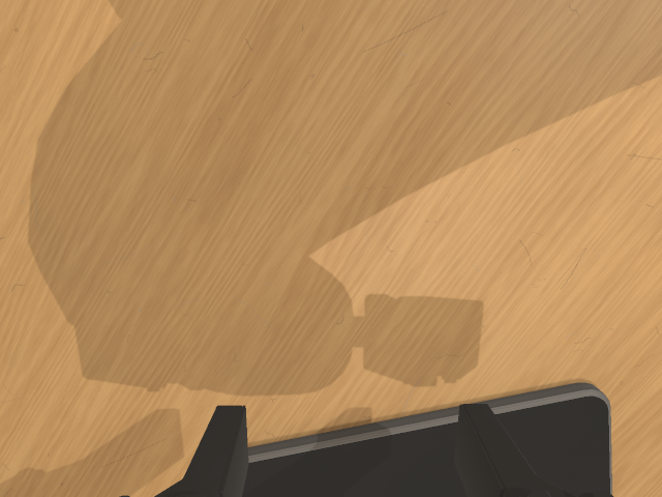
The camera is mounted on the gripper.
Euclidean distance the phone at column 425, row 450 to point column 374, row 378 ... 0.04 m.
line length point column 411, row 458 to point column 344, row 430 ... 0.03 m.
lens-to-point column 402, row 381 distance ... 0.18 m.
the phone at column 425, row 450 camera range ... 0.18 m.
point column 589, row 478 depth (from camera) ... 0.19 m.
point column 153, row 341 depth ... 0.17 m.
real distance point column 153, row 341 to point column 402, row 381 ... 0.10 m.
point column 123, row 22 distance from viewpoint ... 0.14 m.
